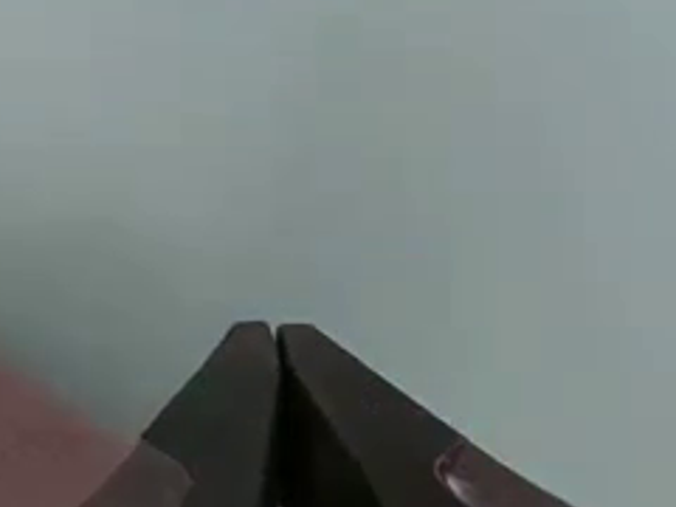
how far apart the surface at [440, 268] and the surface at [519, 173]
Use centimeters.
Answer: 2.9 centimeters
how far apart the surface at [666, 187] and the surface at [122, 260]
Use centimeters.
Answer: 12.6 centimeters
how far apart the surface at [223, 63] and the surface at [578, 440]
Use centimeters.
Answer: 11.7 centimeters
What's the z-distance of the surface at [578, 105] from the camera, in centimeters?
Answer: 22.1 centimeters
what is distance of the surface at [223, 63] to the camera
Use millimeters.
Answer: 206 millimeters
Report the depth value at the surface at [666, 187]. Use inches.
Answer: 8.8 inches
